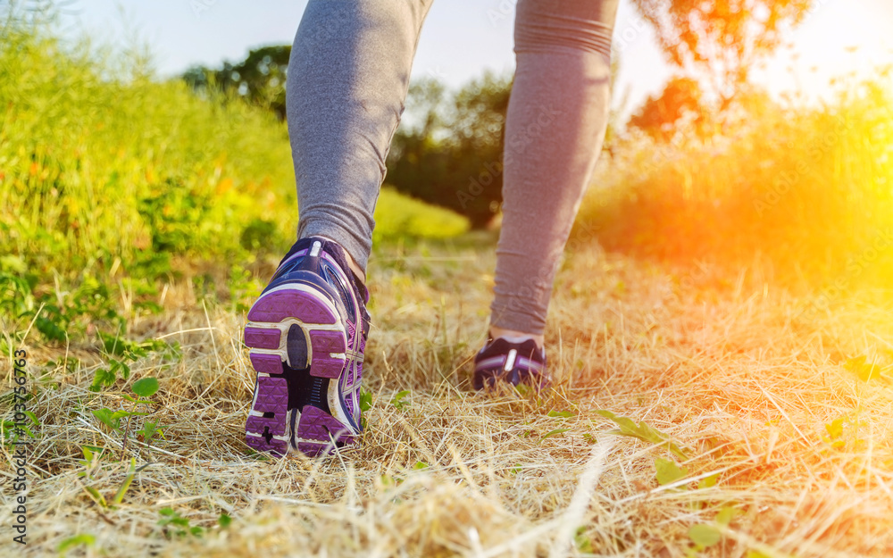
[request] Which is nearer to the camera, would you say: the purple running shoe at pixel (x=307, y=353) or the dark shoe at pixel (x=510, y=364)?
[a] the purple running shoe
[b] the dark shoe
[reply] a
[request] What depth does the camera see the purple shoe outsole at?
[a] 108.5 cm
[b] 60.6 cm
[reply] b
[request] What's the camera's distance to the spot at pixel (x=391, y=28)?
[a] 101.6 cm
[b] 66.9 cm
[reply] b
